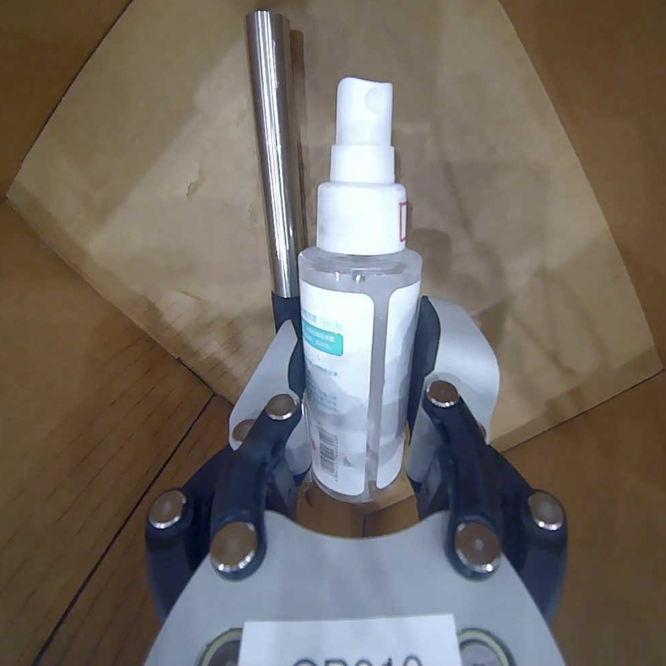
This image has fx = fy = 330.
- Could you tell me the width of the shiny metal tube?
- 1.8 centimetres
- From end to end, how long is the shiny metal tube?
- 11.1 centimetres
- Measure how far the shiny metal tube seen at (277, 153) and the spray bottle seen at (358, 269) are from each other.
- 7.4 centimetres
